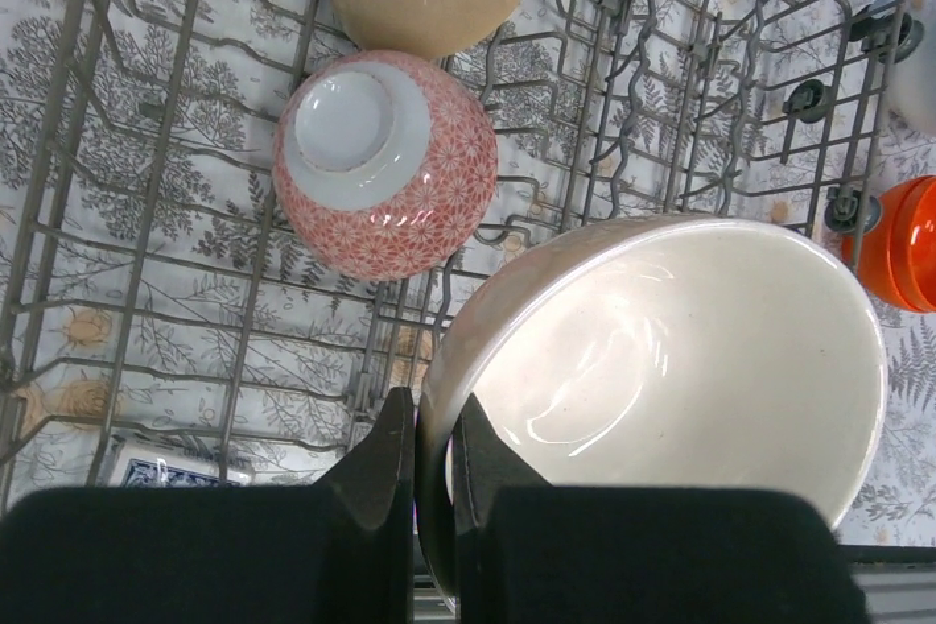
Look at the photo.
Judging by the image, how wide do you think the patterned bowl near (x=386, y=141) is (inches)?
about 3.9 in
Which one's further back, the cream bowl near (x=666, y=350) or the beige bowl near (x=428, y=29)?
the beige bowl
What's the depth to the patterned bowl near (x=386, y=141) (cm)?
about 23.7 cm
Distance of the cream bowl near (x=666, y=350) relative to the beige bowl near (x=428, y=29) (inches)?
about 7.6 in
